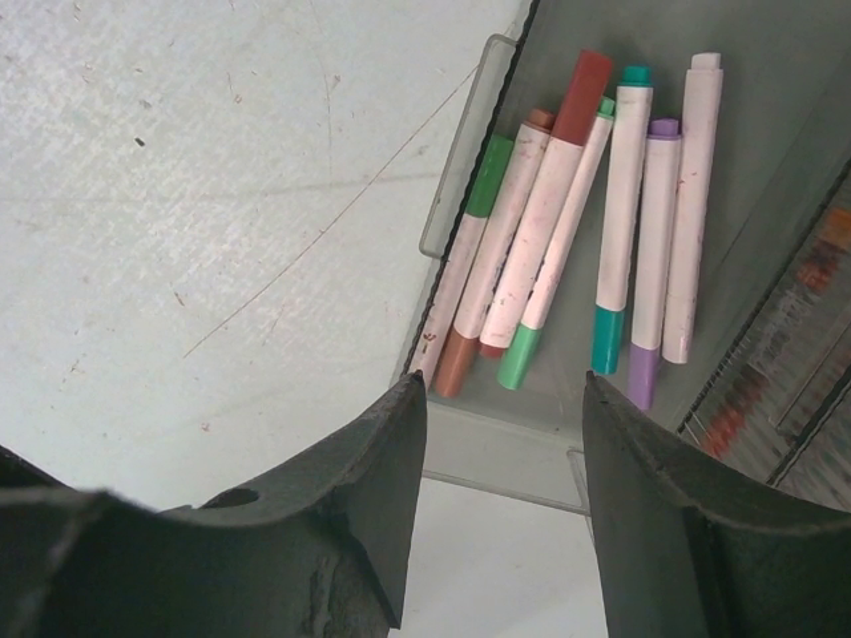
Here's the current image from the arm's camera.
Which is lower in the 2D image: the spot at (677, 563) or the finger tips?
the spot at (677, 563)

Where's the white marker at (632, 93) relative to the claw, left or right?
right

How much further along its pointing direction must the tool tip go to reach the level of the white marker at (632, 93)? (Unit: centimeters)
11.0 cm

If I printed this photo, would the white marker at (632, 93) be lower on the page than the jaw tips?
no

